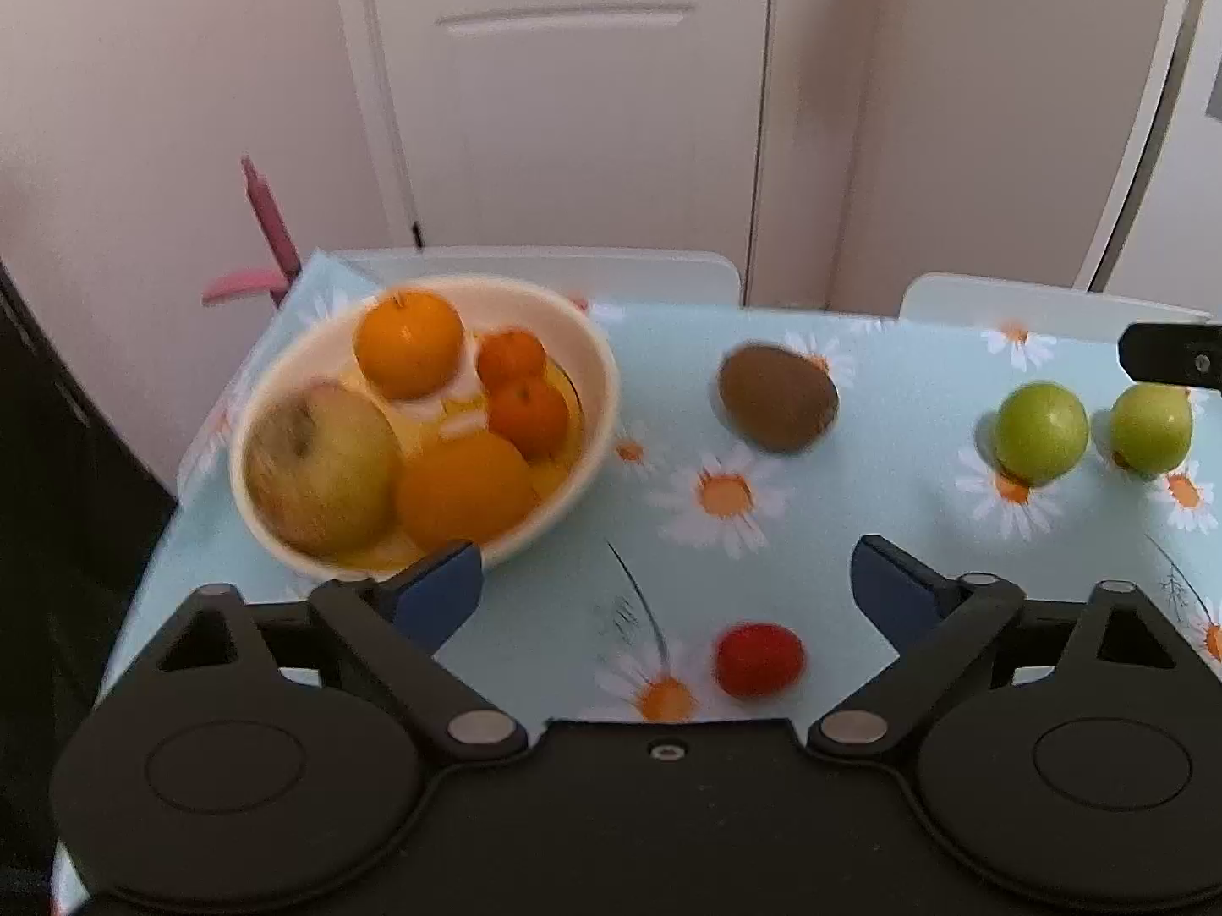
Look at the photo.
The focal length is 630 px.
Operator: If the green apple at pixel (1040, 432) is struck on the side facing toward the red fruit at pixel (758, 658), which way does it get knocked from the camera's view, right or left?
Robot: Right.
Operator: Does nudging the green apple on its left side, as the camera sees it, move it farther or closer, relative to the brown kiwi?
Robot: Farther.
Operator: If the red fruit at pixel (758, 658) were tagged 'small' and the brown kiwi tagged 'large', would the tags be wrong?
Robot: No.
